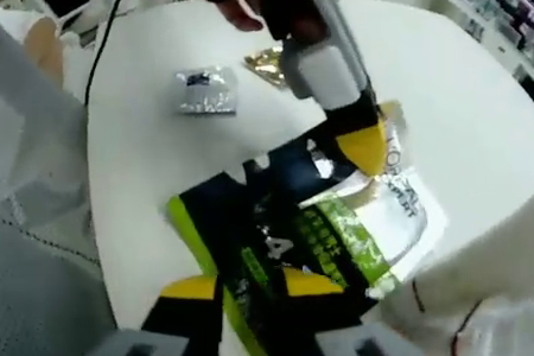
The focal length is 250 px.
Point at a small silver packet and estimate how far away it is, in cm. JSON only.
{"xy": [203, 90], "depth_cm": 21.8}
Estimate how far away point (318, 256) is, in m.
0.13
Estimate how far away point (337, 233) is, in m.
0.14
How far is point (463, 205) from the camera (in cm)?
16.9
